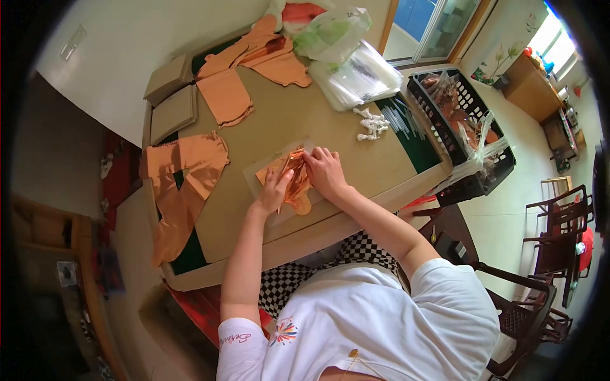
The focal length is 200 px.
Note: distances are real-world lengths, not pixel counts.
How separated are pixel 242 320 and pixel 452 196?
74.2cm

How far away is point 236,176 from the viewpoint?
0.467 m

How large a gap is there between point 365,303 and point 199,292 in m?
0.570

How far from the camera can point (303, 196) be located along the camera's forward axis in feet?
1.492

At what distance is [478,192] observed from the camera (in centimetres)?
42.3

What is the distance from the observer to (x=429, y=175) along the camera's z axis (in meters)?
0.460

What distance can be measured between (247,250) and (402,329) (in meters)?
0.296

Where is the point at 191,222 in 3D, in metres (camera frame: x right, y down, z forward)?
(-0.315, 0.089, 0.445)

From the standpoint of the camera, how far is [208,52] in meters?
0.582

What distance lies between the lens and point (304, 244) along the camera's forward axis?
0.450 m

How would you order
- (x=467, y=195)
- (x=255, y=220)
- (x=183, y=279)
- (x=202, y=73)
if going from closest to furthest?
1. (x=255, y=220)
2. (x=183, y=279)
3. (x=467, y=195)
4. (x=202, y=73)

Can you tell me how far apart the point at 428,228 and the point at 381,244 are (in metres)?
0.525

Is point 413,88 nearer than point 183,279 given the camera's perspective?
No

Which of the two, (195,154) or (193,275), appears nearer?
(193,275)

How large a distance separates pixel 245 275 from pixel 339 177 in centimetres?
28.1

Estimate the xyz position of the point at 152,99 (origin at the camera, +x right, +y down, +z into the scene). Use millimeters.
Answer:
(-616, -350, 512)

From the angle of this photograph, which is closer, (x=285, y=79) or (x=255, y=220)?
(x=255, y=220)

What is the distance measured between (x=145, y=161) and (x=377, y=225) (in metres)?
0.748

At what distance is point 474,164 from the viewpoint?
403mm

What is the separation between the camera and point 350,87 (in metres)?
0.509

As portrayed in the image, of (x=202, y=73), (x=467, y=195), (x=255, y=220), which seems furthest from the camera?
(x=202, y=73)

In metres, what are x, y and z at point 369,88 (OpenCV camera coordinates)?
(0.173, -0.292, 0.498)

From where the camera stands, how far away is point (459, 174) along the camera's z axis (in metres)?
0.472
